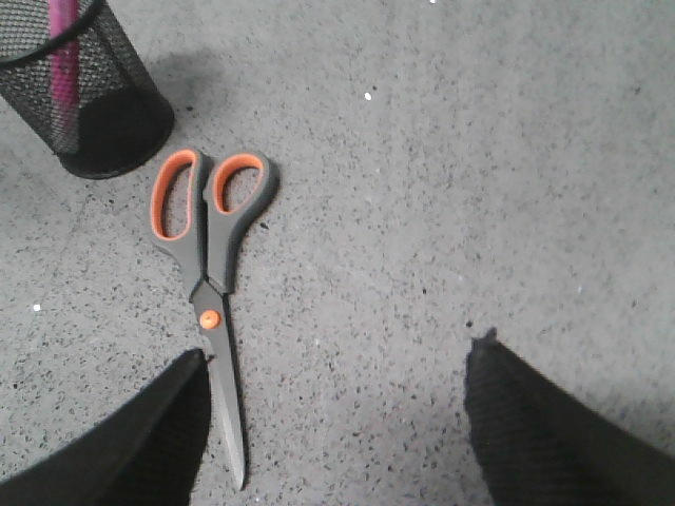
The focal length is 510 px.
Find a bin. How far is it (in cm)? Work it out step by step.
Position in the image: (107, 117)
Endpoints: (18, 114), (131, 45)
Span in pixels = √((131 − 18)² + (114 − 45)²) = 132 px
Real span ≈ 7.8 cm
Distance = focal length × real span ÷ span in pixels = 510 × 7.8 ÷ 132 = 30.1 cm
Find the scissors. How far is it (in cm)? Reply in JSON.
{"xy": [206, 265], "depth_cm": 28.2}
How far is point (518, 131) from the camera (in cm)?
30.3
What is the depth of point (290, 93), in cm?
35.7
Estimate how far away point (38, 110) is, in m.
0.300
